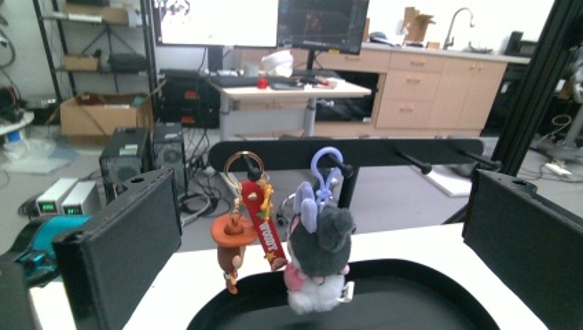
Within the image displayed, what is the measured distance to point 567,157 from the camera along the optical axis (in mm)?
2754

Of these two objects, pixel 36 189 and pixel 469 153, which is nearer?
pixel 469 153

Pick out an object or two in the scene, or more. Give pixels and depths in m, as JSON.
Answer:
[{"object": "cowboy keychain", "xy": [249, 231], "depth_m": 0.245}, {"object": "rack", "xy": [384, 151], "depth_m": 0.253}, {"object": "grey plush keychain", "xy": [318, 259], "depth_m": 0.241}]

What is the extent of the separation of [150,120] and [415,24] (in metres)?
2.56

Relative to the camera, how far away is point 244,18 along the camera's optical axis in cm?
147.9

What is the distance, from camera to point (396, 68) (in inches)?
104.08

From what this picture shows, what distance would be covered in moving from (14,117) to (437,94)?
3532mm

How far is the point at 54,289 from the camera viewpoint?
319 mm

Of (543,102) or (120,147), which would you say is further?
(120,147)

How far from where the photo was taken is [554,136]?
9.906 feet

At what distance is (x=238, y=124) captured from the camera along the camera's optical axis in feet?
5.85

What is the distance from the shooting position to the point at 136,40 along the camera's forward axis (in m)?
2.61

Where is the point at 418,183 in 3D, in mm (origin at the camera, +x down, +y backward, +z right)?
(133, -2095, 892)

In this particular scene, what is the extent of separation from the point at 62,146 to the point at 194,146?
0.90m

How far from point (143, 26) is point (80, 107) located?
32.46 inches

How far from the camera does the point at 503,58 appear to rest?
114.96 inches

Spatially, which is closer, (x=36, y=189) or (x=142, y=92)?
(x=36, y=189)

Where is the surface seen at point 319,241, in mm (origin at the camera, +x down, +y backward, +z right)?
(59, -232, 22)
